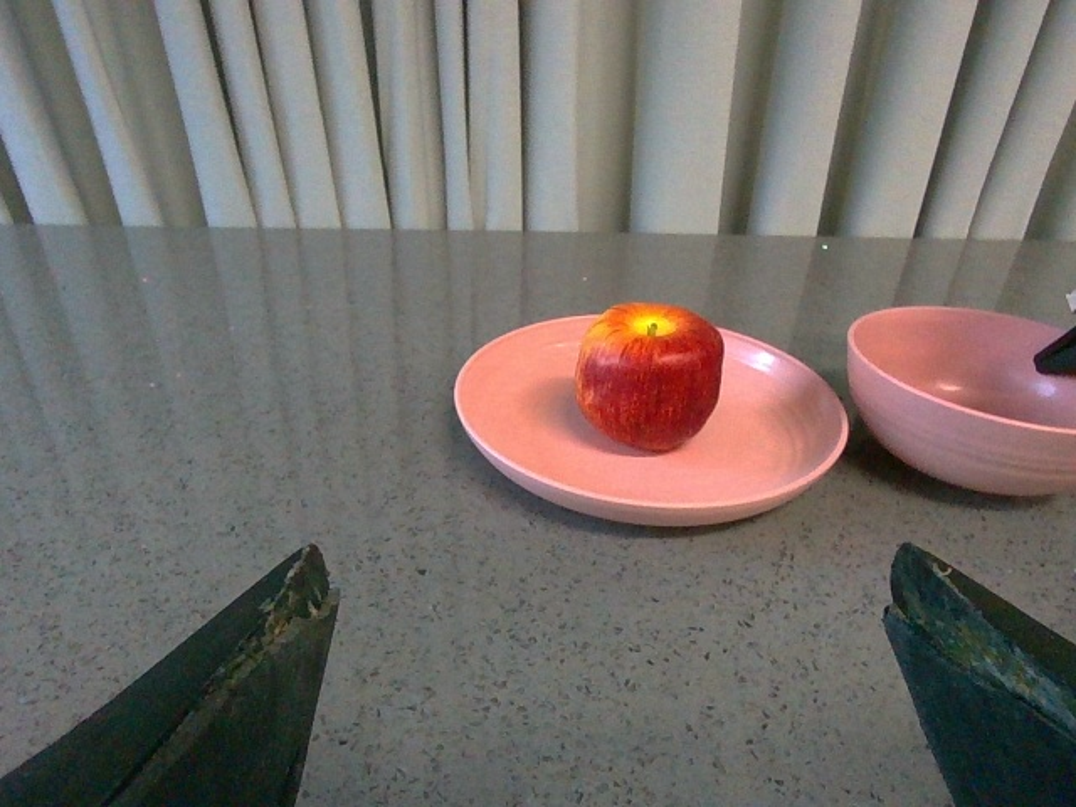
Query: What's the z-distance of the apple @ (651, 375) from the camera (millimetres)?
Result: 297
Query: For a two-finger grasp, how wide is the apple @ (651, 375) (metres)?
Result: 0.066
